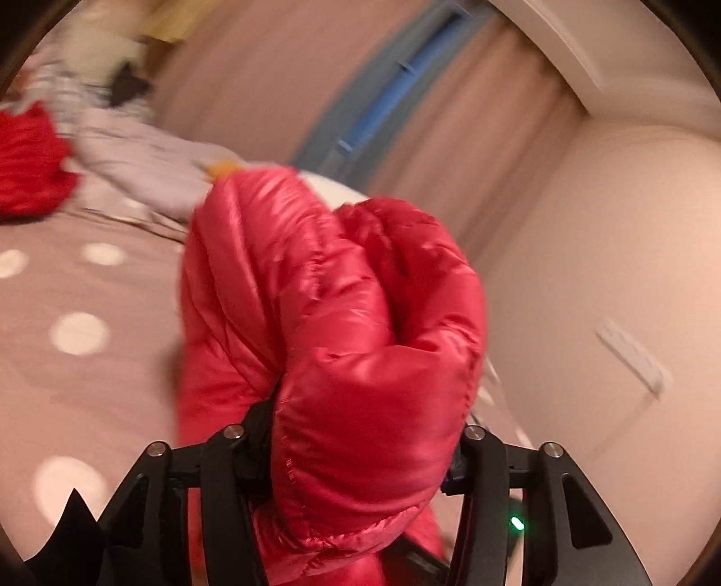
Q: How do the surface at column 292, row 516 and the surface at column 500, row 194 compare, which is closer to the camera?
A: Measured from the camera, the closer of the surface at column 292, row 516 and the surface at column 500, row 194 is the surface at column 292, row 516.
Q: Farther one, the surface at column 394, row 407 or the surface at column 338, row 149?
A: Comparing how far the surface at column 394, row 407 and the surface at column 338, row 149 are from the camera, the farther is the surface at column 338, row 149.
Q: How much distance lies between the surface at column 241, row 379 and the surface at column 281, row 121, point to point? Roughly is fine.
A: The distance of the surface at column 241, row 379 from the surface at column 281, row 121 is about 141 cm.
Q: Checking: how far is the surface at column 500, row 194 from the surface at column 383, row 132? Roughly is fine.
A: The estimated distance from the surface at column 383, row 132 to the surface at column 500, row 194 is 79 cm.
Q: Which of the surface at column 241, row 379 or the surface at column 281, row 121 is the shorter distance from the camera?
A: Of the surface at column 281, row 121 and the surface at column 241, row 379, the one nearer the lens is the surface at column 241, row 379.
